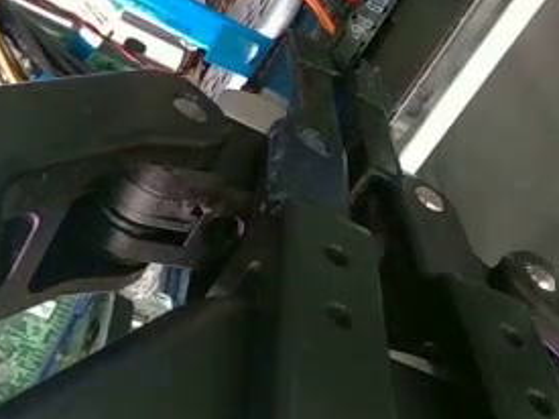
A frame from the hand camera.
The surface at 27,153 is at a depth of 4 in.
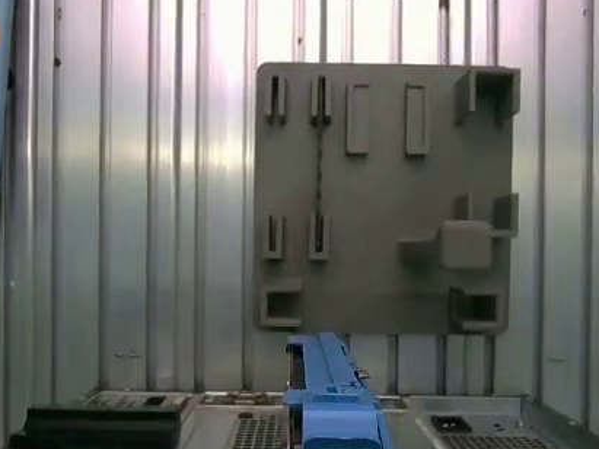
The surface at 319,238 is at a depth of 18 in.
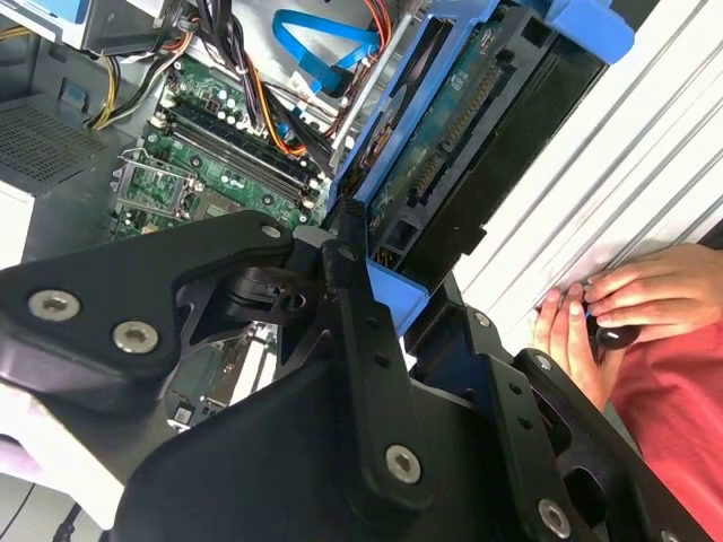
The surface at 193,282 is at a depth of 4 in.
